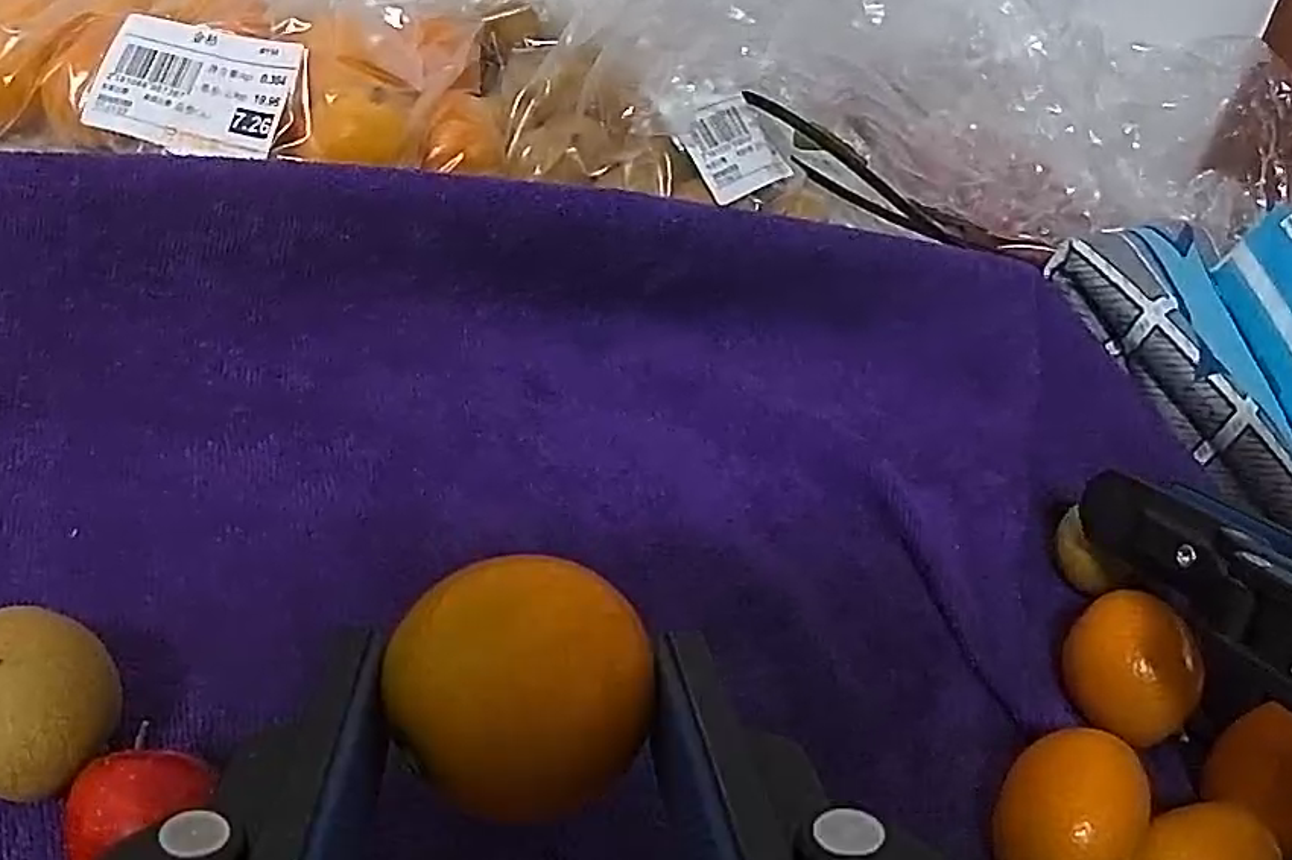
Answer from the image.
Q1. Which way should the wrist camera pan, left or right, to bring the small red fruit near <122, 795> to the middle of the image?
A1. left

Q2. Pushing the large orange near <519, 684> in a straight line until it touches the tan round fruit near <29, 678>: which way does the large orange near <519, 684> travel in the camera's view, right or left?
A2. left

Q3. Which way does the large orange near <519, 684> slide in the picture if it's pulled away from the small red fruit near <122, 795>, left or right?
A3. right

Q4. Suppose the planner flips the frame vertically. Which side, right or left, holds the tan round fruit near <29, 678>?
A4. left

